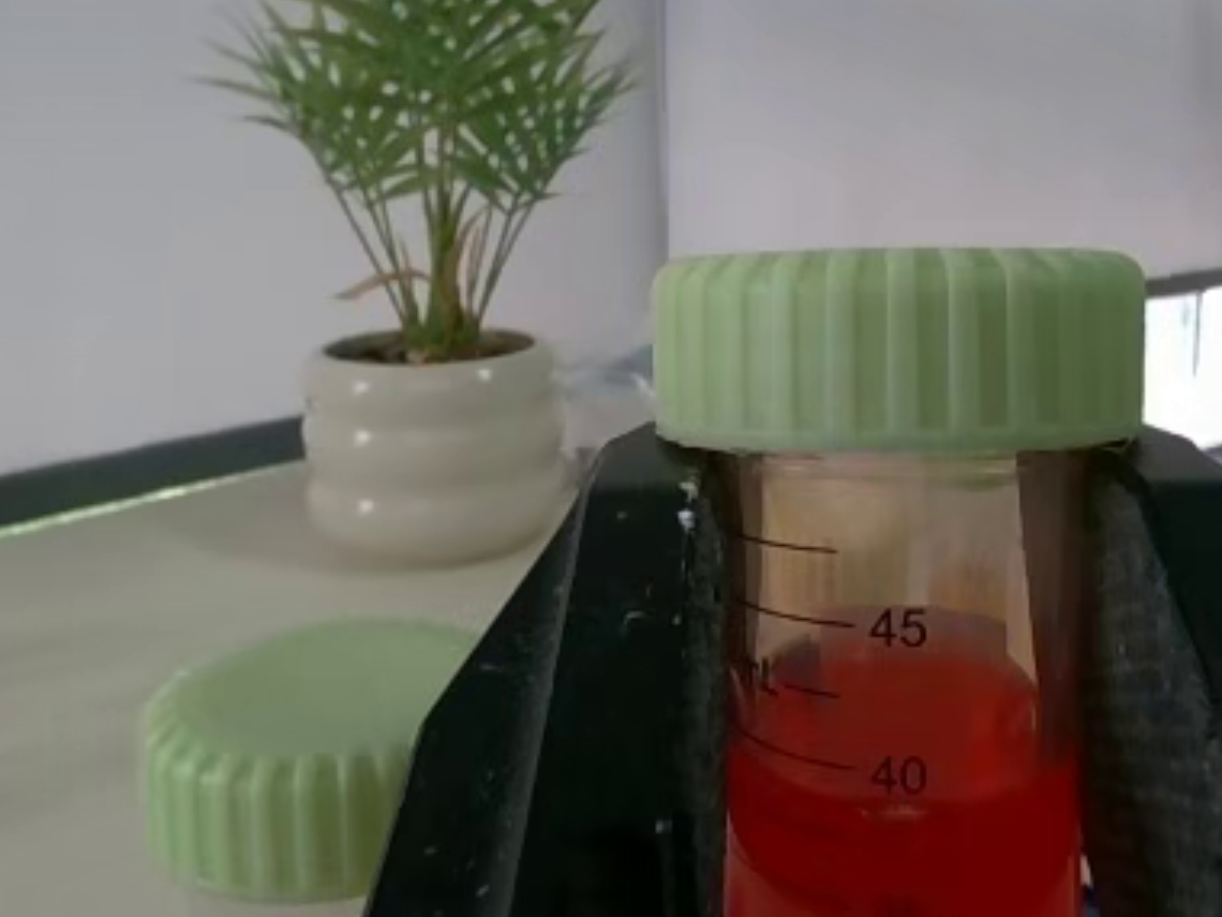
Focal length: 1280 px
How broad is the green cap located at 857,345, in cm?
1.1

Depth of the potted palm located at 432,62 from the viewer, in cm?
44.9

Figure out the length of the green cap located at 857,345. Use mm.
31

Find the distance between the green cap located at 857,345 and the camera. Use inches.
2.9

